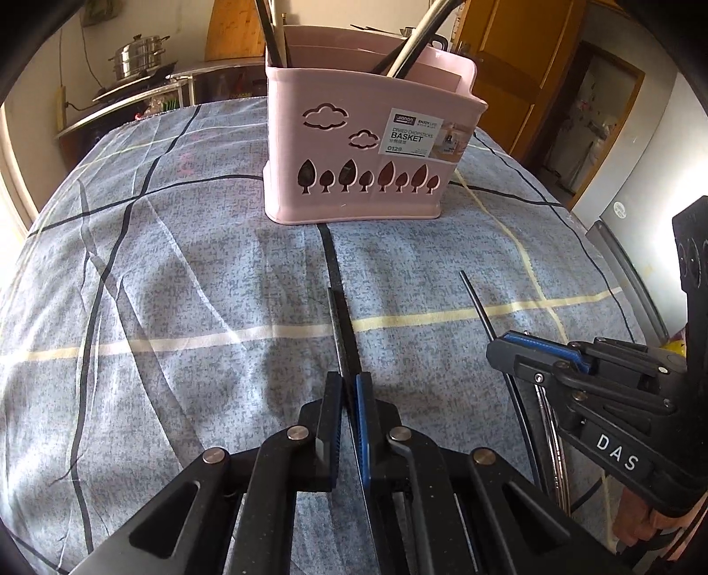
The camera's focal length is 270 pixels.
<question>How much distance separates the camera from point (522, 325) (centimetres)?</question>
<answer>16.5 cm</answer>
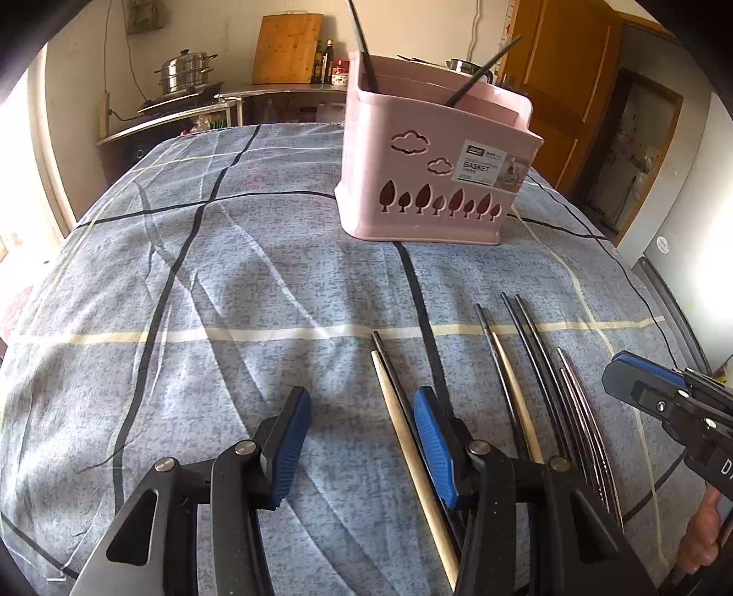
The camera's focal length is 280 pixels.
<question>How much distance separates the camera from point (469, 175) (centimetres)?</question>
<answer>17.7 cm</answer>
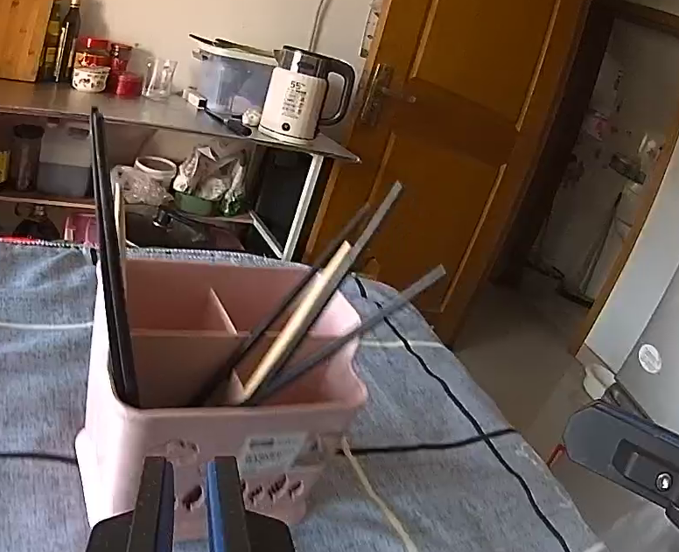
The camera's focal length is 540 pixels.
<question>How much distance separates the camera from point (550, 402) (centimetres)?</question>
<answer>228.0 cm</answer>
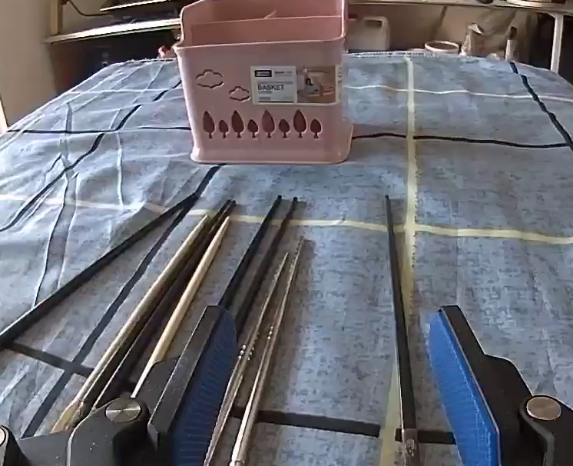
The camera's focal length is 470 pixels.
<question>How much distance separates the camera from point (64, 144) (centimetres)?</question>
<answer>49.8 cm</answer>
